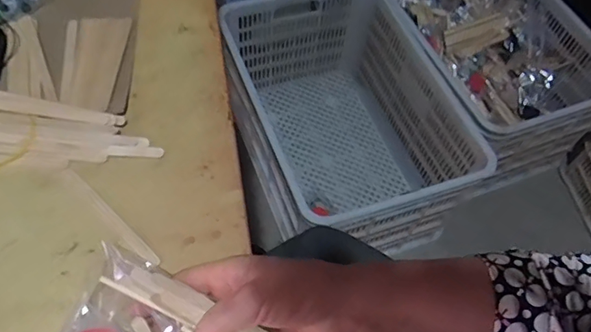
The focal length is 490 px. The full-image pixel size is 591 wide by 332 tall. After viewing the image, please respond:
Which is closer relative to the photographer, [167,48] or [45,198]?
[45,198]

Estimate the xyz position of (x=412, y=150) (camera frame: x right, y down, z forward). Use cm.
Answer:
(31.3, -4.0, 131.5)

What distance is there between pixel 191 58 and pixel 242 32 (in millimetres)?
816

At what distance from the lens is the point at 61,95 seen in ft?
1.525

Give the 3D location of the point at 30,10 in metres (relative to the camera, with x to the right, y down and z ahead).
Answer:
(-0.275, -0.160, 0.525)

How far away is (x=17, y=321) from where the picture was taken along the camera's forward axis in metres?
0.356

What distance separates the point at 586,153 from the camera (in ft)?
4.319

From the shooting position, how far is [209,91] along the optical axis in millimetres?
476

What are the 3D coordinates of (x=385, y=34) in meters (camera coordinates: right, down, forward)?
(0.236, -0.342, 1.316)

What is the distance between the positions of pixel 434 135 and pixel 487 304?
2.956ft

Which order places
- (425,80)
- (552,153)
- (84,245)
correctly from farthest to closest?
(552,153) > (425,80) > (84,245)

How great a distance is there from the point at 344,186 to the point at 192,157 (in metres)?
0.919

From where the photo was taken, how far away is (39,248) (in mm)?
389

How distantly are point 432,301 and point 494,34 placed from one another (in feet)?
3.737

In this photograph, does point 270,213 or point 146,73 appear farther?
point 270,213

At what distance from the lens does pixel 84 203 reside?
411mm

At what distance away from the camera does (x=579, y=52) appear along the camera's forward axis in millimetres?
1303

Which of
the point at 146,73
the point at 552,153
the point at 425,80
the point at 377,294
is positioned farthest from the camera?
the point at 552,153

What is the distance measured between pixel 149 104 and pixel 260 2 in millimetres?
843

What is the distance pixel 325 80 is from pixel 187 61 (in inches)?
42.13

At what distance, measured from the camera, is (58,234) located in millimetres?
395

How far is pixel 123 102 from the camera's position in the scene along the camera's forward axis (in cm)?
46.5

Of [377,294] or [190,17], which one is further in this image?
[190,17]
